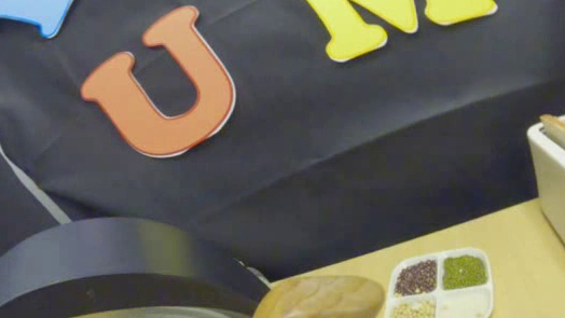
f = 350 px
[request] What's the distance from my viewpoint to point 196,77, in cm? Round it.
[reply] 66 cm.
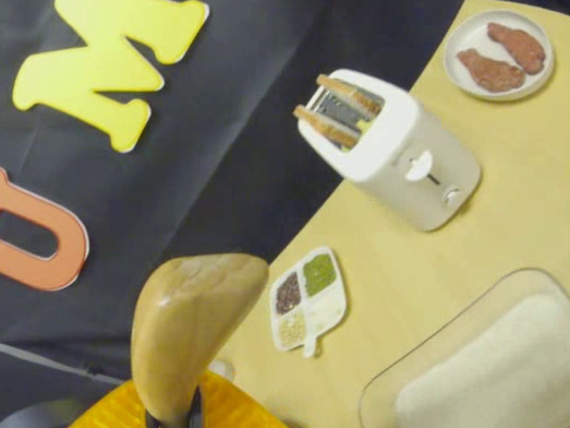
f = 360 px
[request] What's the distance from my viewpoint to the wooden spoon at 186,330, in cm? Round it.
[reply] 8 cm.
